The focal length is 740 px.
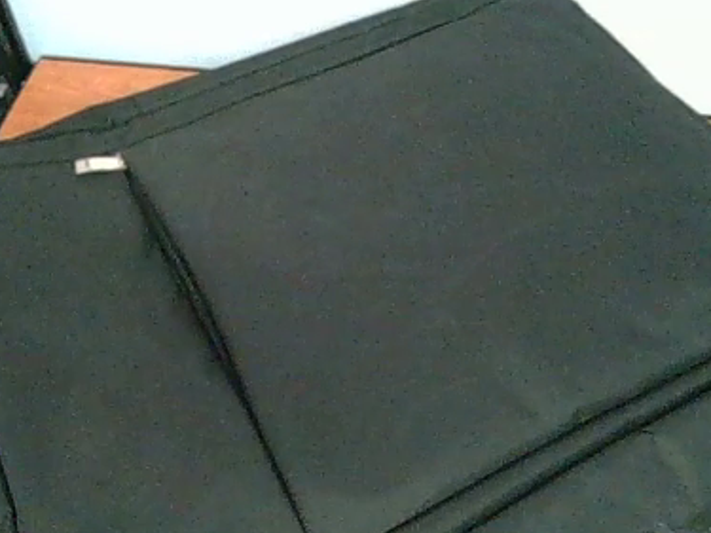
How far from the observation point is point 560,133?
409 millimetres

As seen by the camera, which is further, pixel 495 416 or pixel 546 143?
pixel 546 143

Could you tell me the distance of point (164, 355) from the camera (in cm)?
32.5

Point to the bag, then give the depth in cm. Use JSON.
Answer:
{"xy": [404, 285], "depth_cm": 35.1}

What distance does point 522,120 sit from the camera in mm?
414

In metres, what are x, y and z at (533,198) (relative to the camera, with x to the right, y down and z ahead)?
(0.089, -0.034, 0.385)

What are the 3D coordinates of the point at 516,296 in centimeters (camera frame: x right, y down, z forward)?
(7.4, 1.4, 35.0)

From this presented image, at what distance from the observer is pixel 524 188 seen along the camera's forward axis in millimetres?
388

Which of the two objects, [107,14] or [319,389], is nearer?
[319,389]

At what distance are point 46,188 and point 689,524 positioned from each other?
342 mm

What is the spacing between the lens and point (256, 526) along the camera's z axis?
0.928 ft

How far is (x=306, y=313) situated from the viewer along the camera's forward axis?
0.340 metres

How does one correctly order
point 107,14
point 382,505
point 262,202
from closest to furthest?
point 382,505
point 262,202
point 107,14

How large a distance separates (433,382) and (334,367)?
4.3cm

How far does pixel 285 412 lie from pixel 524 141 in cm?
19.8

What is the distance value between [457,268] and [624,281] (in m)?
0.077

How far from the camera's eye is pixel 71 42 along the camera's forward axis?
21.60 inches

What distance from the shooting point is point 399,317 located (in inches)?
13.42
